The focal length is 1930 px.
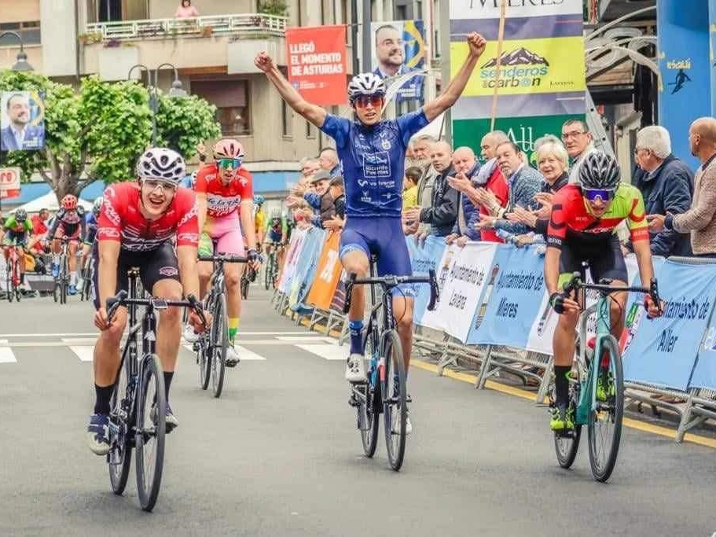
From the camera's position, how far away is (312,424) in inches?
516

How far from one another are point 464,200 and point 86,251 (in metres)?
21.8

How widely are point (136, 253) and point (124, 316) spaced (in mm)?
553

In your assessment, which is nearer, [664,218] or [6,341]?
[664,218]

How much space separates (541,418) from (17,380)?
17.6 ft

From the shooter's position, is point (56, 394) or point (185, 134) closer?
point (56, 394)

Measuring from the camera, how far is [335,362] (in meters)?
18.6

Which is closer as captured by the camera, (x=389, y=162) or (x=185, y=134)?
(x=389, y=162)

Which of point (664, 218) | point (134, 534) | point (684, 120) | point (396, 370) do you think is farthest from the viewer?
point (684, 120)

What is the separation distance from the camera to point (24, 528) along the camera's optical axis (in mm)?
8890

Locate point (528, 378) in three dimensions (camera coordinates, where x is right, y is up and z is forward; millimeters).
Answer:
(1465, -945, 16603)

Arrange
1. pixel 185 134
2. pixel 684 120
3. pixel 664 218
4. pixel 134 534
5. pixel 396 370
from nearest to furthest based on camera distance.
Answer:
pixel 134 534 < pixel 396 370 < pixel 664 218 < pixel 684 120 < pixel 185 134

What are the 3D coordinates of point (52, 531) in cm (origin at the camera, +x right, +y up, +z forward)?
(-139, -120, 880)

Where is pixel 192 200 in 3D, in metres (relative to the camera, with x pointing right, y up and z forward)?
(-0.87, 0.35, 10.14)

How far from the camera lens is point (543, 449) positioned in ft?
38.8

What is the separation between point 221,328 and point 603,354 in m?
5.70

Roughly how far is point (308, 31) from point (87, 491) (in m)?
34.7

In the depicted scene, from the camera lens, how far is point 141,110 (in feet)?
246

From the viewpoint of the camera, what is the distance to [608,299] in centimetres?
1111

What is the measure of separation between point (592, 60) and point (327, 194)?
701 cm

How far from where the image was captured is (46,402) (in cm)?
1485

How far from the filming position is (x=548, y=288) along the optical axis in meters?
10.9

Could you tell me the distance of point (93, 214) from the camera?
1513 inches
